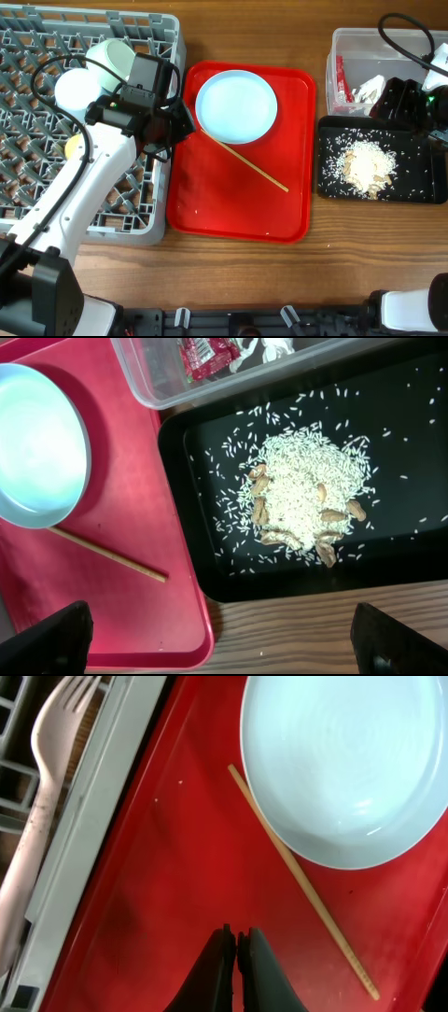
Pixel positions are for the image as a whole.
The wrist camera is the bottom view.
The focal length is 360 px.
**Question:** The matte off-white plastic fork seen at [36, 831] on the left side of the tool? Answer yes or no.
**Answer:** Yes

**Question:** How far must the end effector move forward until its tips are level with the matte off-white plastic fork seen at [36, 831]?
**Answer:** I'd say 7.4 cm.

